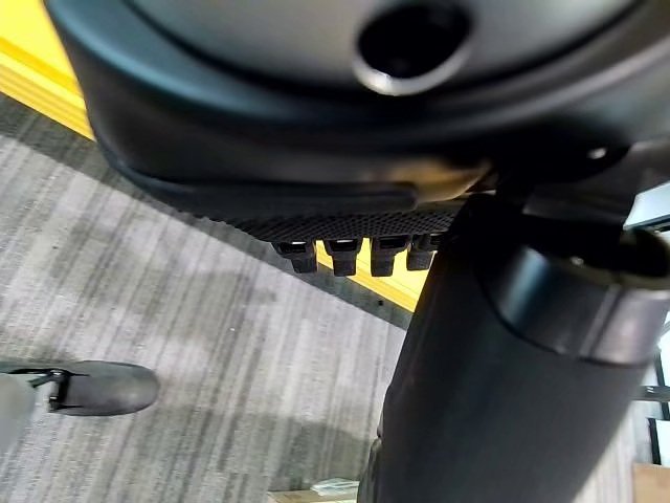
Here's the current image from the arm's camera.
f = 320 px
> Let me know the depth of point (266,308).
54.3cm.
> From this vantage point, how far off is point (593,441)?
6.3cm.
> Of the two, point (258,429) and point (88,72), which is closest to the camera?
Point (88,72).
